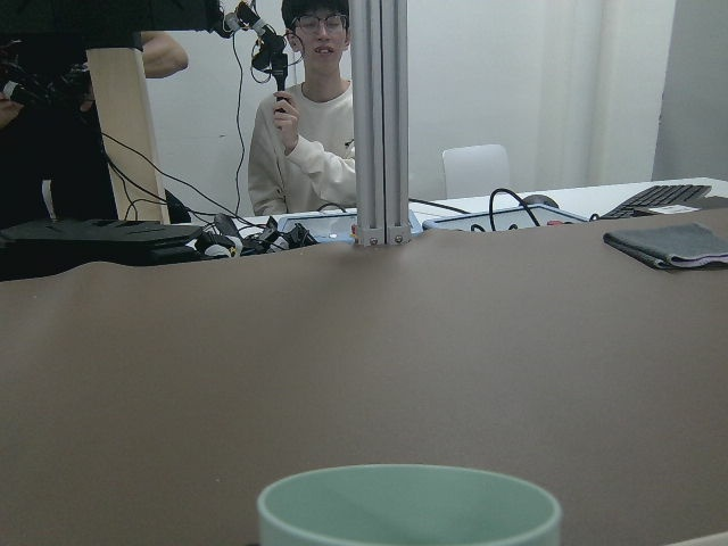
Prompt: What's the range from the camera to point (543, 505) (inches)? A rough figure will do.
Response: 8 inches, roughly.

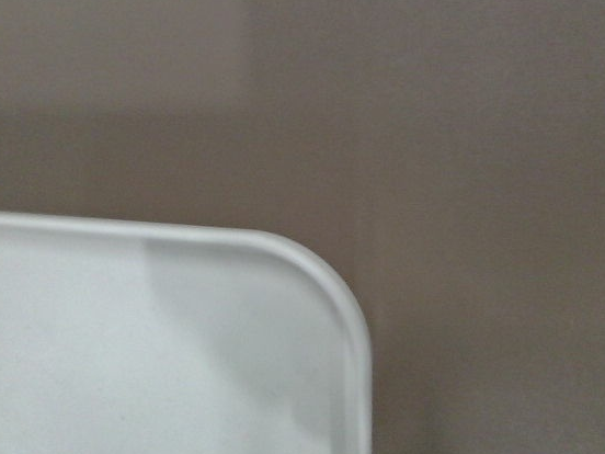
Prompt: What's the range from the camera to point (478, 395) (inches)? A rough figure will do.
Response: 8 inches, roughly.

